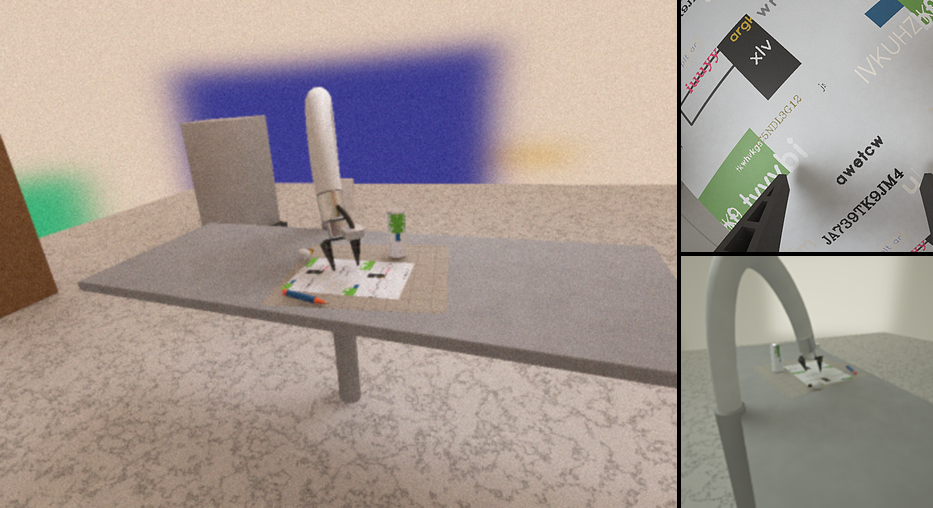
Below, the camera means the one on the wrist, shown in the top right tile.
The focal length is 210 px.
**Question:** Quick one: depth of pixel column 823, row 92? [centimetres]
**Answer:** In camera coordinates, pixel column 823, row 92 has a depth of 10.3 cm.

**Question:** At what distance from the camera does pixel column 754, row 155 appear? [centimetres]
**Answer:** The estimated depth of pixel column 754, row 155 from the camera is 11.0 cm.

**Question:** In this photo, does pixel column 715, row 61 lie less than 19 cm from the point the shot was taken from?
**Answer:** yes

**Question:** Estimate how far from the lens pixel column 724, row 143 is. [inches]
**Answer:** Seen from the camera, pixel column 724, row 143 lies at a depth of 4.4 in.

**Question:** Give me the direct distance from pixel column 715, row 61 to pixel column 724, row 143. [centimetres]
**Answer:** Taking depth into account, pixel column 715, row 61 and pixel column 724, row 143 are 4.7 cm apart.

